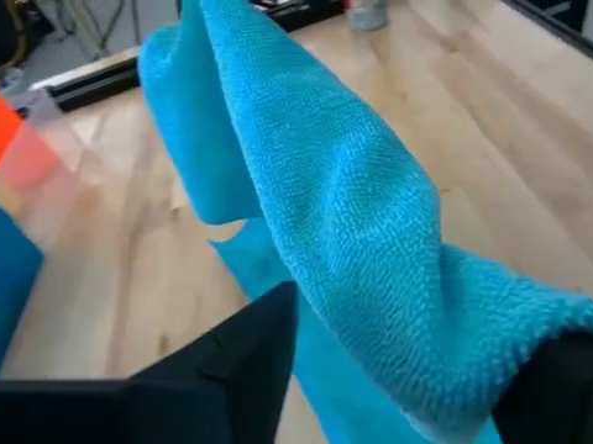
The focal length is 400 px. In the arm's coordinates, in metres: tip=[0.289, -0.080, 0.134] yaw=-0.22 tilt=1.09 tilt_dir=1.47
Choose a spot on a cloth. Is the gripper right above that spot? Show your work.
Cloth: at (341, 185)
Going straight down, the gripper lands at: (381, 295)
Gap right in the picture ≈ -0.004 m
Gap up in the picture ≈ 0.012 m
Picture right, in the arm's axes = (cos(yaw), sin(yaw)) = (cos(-0.22), sin(-0.22)) = (0.976, -0.218)
Picture up, in the arm's axes = (-sin(yaw), cos(yaw)) = (0.218, 0.976)
Move = gap right · picture right + gap up · picture up = -0.004 · (0.976, -0.218) + 0.012 · (0.218, 0.976) = (-0.001, 0.013) m
Goal = tip + move = (0.289, -0.080) + (-0.001, 0.013) = (0.288, -0.067) m
Distance to move = √((-0.001)² + 0.013²) = 0.013 m
Lined up (within 0.02 m)? 0.013 < 0.02, so yes
